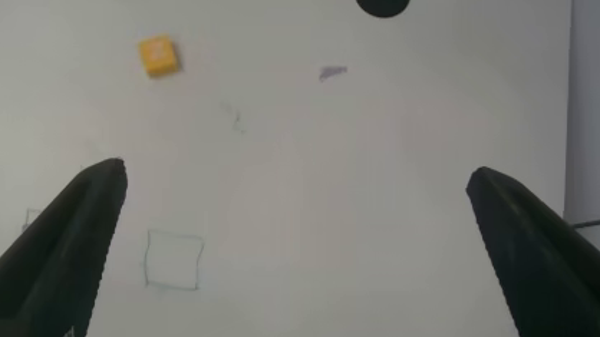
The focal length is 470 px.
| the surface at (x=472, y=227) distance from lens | 45 cm |
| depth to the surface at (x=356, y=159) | 45 cm |
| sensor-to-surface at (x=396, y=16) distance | 49 cm |
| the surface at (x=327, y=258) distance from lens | 43 cm |
